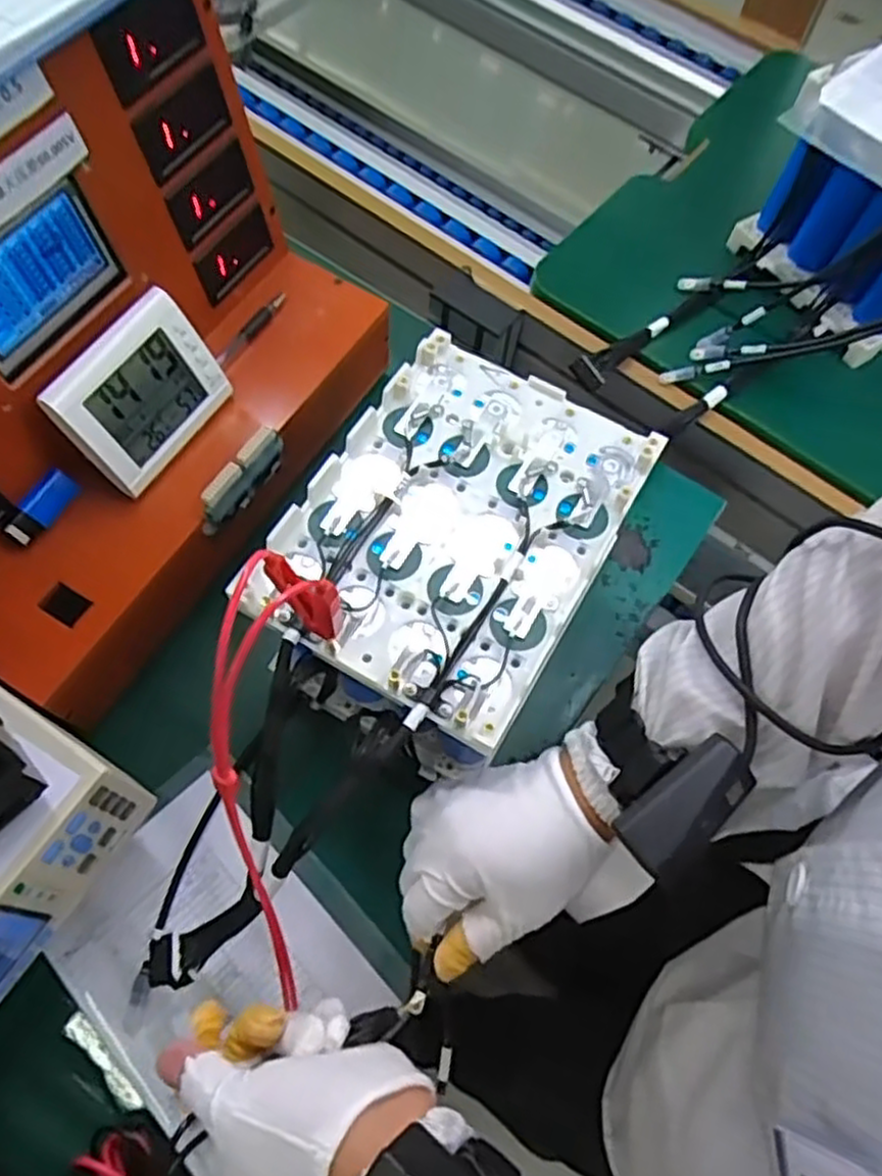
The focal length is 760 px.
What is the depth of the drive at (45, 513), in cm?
51.6
